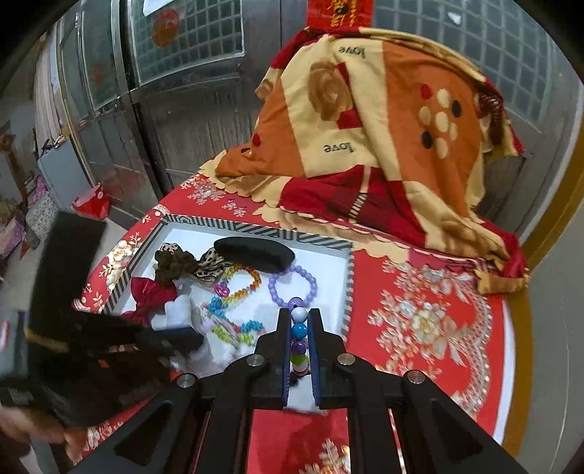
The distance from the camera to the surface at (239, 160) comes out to 479 millimeters.
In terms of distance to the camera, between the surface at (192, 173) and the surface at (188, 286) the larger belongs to the surface at (192, 173).
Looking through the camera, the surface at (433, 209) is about 328 millimeters away.
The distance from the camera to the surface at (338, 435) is 188 millimeters.
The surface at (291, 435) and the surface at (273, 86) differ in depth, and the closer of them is the surface at (291, 435).
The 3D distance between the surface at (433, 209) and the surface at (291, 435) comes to 393 millimeters.
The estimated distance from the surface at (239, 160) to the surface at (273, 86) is 194 millimeters.
